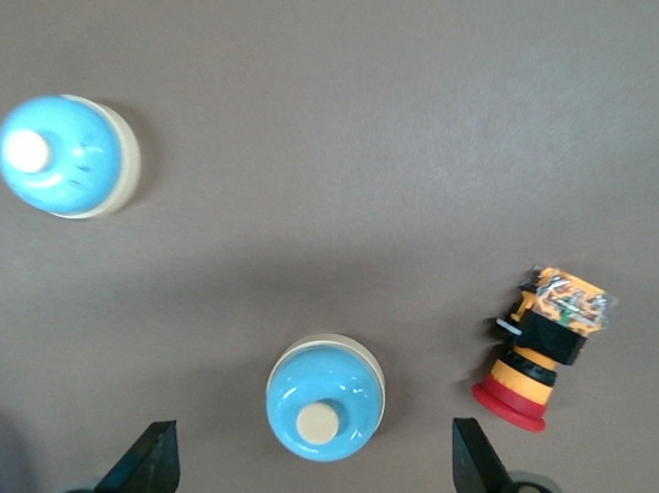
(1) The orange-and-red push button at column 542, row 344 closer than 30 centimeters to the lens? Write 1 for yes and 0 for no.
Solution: 1
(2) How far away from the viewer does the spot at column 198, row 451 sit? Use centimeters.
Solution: 26.6 centimeters
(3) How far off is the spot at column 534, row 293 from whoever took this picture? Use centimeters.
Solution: 22.0 centimeters
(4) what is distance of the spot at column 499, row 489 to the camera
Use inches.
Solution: 4.3 inches
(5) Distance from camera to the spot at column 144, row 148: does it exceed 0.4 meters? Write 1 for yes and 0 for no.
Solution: 0
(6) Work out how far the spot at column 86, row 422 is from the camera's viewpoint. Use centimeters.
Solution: 27.3 centimeters
